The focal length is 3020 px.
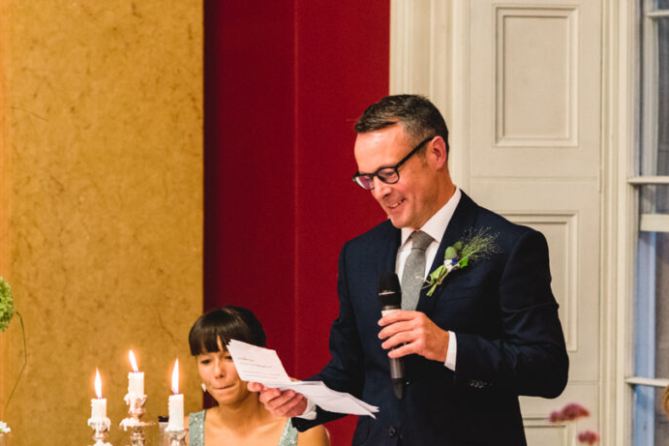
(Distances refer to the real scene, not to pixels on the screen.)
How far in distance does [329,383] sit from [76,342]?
10.4 ft

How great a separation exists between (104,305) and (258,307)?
0.88 metres

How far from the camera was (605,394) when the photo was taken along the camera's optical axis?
31.2 ft

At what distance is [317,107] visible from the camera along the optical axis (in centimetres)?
1092

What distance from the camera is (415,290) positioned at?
6790 millimetres

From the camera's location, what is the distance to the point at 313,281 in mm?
10968

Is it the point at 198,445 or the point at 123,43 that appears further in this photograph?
the point at 123,43

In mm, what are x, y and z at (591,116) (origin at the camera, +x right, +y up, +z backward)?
(804, 334, -9462)

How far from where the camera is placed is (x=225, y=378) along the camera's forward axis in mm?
7579

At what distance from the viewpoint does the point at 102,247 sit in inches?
406

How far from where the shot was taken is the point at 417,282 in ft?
22.3

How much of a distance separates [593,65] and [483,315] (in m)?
2.96

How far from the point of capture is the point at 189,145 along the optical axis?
10.6 meters

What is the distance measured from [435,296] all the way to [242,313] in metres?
1.18

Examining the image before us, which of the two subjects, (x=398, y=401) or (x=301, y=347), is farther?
(x=301, y=347)

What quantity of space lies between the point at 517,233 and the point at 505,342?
0.27m

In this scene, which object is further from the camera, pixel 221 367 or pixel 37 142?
pixel 37 142

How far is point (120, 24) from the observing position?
405 inches

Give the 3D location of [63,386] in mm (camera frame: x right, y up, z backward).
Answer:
(-912, -551, -10164)

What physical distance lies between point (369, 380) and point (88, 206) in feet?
11.4

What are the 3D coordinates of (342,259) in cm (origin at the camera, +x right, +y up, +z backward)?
(2, -9, -720)
